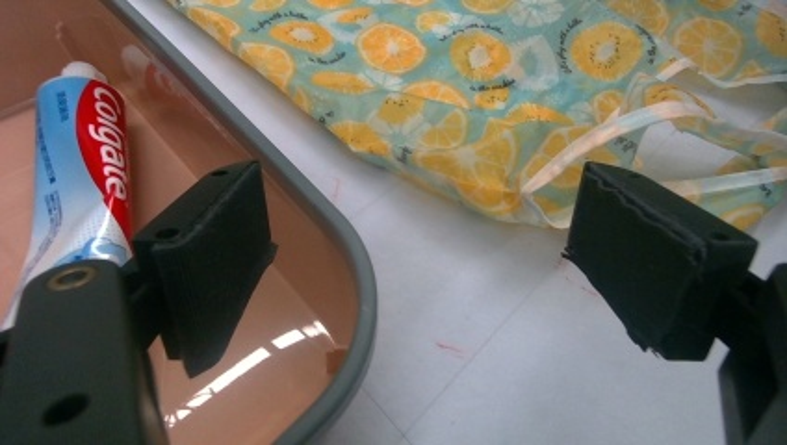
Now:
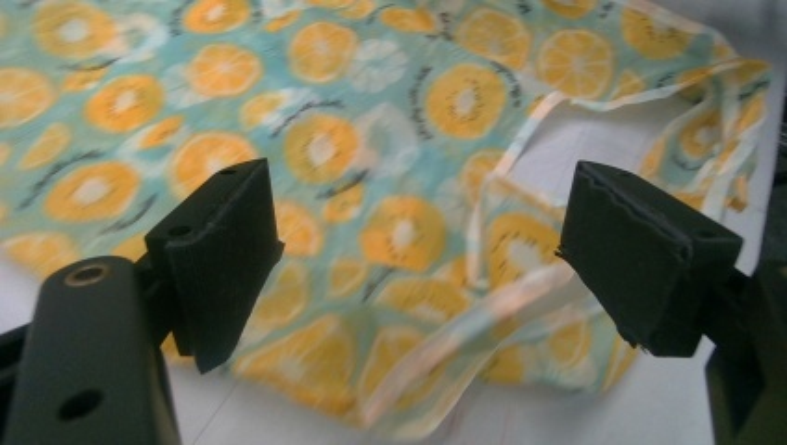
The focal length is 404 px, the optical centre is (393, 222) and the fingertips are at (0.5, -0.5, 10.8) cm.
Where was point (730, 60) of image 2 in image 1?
out of view
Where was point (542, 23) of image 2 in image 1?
[685, 8]
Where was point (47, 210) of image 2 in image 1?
[273, 35]
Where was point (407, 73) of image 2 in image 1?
[562, 18]
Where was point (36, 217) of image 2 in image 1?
[265, 37]
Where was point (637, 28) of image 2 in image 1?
[770, 28]
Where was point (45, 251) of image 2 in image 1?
[273, 56]
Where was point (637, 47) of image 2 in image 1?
[767, 44]
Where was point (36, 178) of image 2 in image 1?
[263, 18]
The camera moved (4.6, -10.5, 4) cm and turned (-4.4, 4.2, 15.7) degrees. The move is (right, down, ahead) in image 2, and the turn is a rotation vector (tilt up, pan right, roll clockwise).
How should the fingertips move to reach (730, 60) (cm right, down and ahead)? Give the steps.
In image 1: out of view, so can't triangulate
Depth by eye ~ 24.7 cm
Right of the camera ~ 20.8 cm
Down from the camera ~ -10.1 cm
From the fingertips = (right, down, depth) - fingertips = (20.8, -10.1, 24.7) - (0.5, -0.5, 10.8) = (20.3, -9.6, 13.9) cm
If I closed now, would that point be between the fingertips? no
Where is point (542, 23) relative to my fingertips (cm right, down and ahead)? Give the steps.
In image 1: (685, 8)
Lens distortion: small
With the camera's turn undone = (685, 8) rotated by (4.4, -4.2, -15.7) degrees = (584, -92)
Disparity in y = -92 - 23 = -115 px
Pixels from centre = -92 - 222 = -314 px
Depth = (focal length * move down - pixels from centre * move ahead) / disparity = (404 * (-10.5) - (-314) * 4) / (-115) = (-4242 - (-1256)) / (-115) = -2986 / (-115) = 26.0 cm
Right of the camera ~ 9.6 cm
Down from the camera ~ -12.9 cm
From the fingertips = (right, down, depth) - fingertips = (9.6, -12.9, 26.0) - (0.5, -0.5, 10.8) = (9.1, -12.4, 15.2) cm
If I closed now, would that point be between the fingertips? no
